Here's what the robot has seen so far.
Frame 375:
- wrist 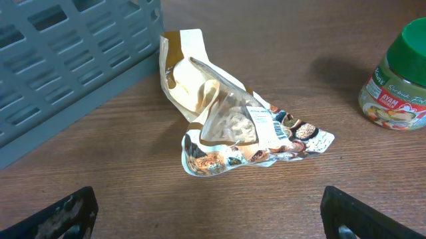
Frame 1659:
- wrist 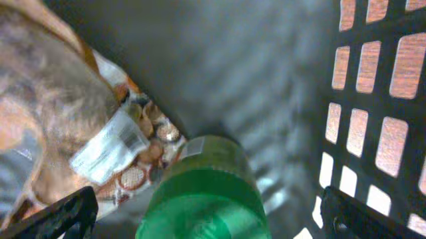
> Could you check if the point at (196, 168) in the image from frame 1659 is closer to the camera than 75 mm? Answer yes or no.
no
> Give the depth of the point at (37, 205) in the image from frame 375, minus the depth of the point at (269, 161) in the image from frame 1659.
30 mm
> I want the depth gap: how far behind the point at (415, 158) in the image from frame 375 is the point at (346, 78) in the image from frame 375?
66 mm
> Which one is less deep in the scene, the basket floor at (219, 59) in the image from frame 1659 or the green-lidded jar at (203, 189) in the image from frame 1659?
the green-lidded jar
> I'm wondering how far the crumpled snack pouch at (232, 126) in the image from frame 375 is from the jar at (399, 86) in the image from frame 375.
148 mm
